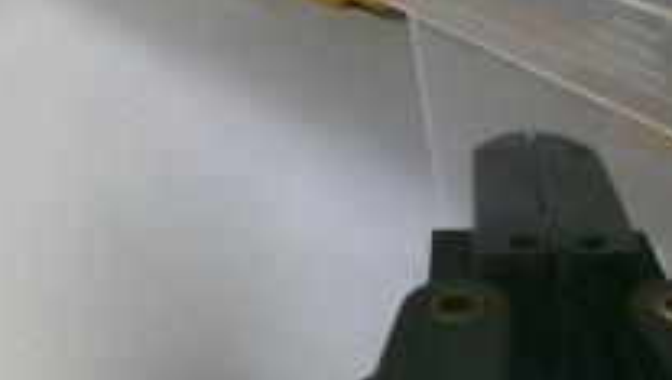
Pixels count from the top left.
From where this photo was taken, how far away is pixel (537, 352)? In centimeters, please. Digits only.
8.0
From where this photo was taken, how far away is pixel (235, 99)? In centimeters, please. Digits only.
26.4
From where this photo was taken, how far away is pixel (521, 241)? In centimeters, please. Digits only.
8.4
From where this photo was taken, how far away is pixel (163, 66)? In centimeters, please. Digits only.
28.8
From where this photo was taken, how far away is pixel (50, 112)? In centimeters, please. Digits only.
27.6
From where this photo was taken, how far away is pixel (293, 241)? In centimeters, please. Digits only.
20.6
